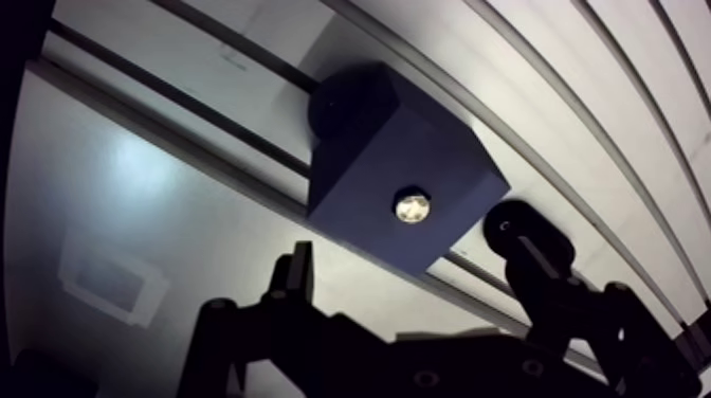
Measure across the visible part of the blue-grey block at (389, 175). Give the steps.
True span ≈ 10.9 cm
Endpoints: (309, 112), (463, 232)
Span in pixels = sqrt((463 - 309)^2 + (232 - 112)^2) = 195 px
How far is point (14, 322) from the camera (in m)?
0.353
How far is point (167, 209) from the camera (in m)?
0.265
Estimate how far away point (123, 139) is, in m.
0.233
